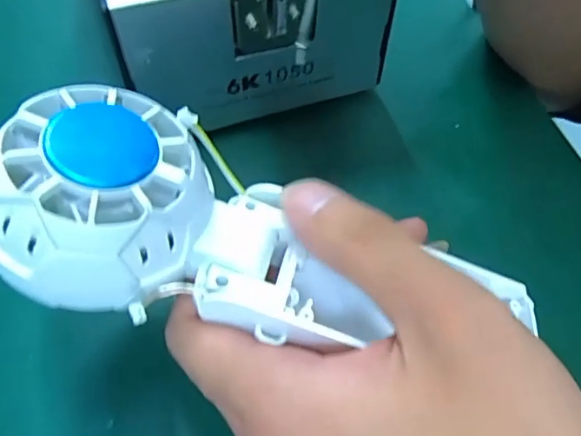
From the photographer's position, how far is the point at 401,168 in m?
0.26

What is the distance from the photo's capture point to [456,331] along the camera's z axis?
121mm

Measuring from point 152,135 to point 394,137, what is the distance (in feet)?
0.51

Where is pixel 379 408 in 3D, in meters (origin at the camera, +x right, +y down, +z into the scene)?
(0.021, 0.045, 0.120)

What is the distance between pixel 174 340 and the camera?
155 mm

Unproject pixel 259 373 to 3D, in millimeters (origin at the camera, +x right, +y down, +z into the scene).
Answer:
(-8, 40, 133)

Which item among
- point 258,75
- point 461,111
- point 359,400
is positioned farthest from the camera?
point 461,111

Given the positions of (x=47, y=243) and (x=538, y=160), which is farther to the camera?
(x=538, y=160)

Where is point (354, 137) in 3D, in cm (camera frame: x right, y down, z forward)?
(3.3, -4.2, 26.6)

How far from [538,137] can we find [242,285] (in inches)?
7.92

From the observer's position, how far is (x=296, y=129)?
26.5 cm

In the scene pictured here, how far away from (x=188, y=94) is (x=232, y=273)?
11.4 centimetres

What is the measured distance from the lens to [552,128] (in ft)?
0.90

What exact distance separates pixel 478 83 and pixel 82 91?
0.22 m

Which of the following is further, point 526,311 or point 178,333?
point 526,311

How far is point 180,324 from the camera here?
156 mm

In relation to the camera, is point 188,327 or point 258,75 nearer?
point 188,327

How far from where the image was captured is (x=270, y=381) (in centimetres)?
13.1

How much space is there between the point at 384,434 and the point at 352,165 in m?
0.16

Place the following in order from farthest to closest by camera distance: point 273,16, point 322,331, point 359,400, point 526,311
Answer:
point 273,16
point 526,311
point 322,331
point 359,400

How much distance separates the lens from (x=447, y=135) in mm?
270

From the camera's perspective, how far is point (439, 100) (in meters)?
0.28

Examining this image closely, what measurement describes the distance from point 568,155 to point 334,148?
4.90 inches
